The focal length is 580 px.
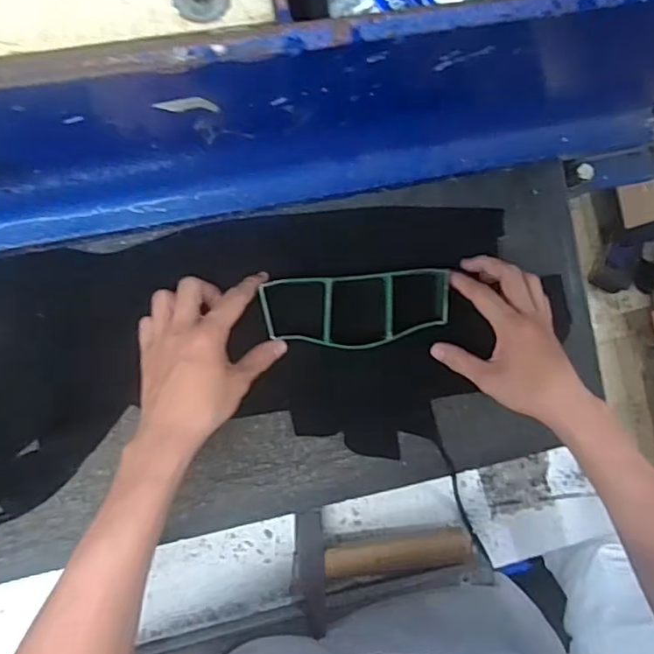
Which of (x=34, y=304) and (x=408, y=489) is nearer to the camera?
(x=34, y=304)

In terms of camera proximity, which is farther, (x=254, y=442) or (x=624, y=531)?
(x=254, y=442)

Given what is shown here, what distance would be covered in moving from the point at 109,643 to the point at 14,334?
0.848 ft

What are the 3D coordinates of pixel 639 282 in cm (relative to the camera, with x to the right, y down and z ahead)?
(90.8, -13.0, 164.4)

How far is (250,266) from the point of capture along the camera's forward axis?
1.754 ft

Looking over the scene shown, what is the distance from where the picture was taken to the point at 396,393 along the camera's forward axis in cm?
54.6

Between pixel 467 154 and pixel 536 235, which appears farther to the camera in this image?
pixel 536 235

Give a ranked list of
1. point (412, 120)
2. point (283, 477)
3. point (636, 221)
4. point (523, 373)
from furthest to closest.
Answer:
1. point (636, 221)
2. point (283, 477)
3. point (523, 373)
4. point (412, 120)

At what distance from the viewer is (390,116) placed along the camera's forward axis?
0.44 metres

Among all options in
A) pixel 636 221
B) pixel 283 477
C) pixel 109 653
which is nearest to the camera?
pixel 109 653

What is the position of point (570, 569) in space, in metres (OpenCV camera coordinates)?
(0.581, 0.576, 1.381)

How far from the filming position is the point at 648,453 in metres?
1.69

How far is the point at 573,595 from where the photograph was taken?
137.1 cm

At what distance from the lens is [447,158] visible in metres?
0.45

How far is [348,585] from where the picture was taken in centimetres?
57.2

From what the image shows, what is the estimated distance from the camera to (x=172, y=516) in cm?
52.4

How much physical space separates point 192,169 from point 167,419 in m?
0.19

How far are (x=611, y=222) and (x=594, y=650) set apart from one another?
3.569 feet

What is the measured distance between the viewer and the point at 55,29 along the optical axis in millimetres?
236

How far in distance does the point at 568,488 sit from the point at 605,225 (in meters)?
1.25

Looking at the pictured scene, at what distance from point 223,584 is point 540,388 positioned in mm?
342

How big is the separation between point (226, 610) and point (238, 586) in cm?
2.6

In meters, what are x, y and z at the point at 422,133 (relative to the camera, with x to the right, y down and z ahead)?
(0.075, -0.152, 0.449)
